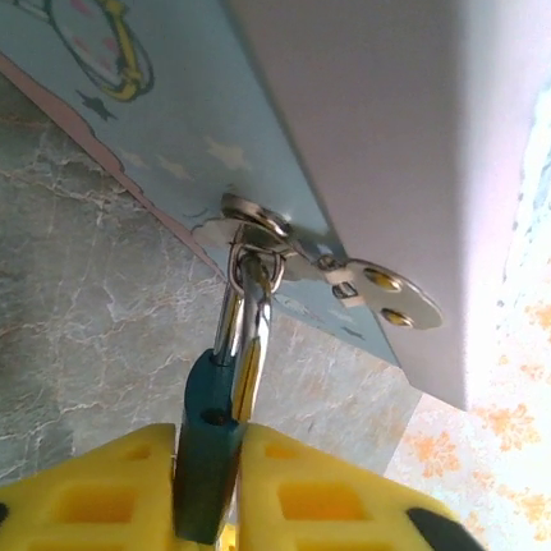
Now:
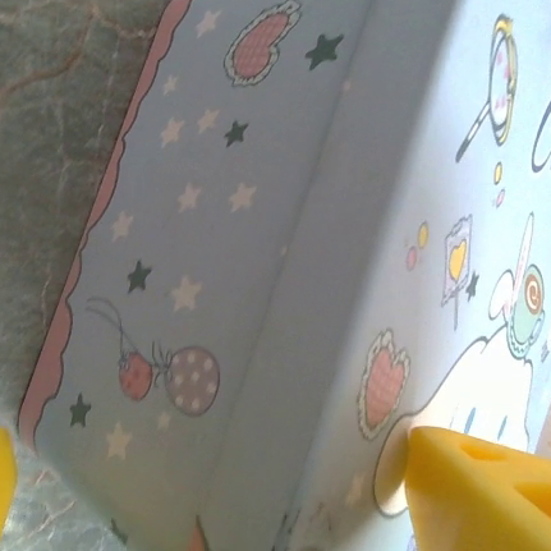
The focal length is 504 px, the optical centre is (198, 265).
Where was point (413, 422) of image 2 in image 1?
moved
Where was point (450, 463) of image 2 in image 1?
on the gripper
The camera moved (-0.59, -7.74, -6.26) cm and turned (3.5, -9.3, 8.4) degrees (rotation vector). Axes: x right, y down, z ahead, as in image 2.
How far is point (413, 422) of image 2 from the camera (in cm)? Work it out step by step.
Match in image 1: it moved, so can't triangulate
Depth ≈ 9.0 cm
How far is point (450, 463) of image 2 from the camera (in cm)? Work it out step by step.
Match in image 1: it moves with the camera, so can't triangulate
Depth ≈ 7.5 cm
